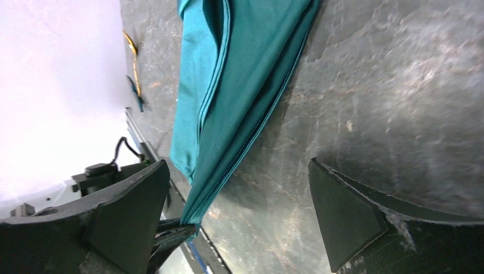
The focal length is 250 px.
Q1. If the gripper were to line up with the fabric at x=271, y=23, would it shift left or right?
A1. I'm going with right.

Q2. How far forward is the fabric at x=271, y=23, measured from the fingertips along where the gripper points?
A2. Around 2.9 inches to go.

